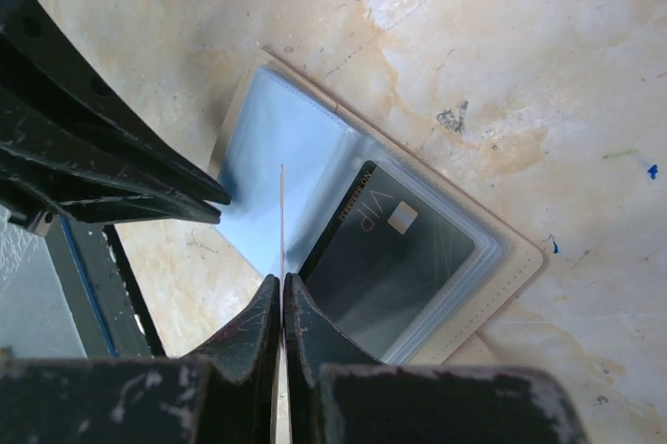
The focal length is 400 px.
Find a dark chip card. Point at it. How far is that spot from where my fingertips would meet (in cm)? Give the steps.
Where the fingertips would meet: pixel (283, 281), depth ≈ 14.9 cm
Dark chip card: pixel (388, 253), depth ≈ 16.4 cm
Forward = object depth − fingertip depth = 16.4 − 14.9 = 1.5 cm
Right of the fingertips ≈ 4.2 cm
Down from the fingertips ≈ -0.9 cm
Distance = √(forward² + right² + down²) = √(1.5² + 4.2² + (-0.9)²) = 4.5 cm
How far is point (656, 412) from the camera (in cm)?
12.6
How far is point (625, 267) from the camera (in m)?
0.125
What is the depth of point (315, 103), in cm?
17.7
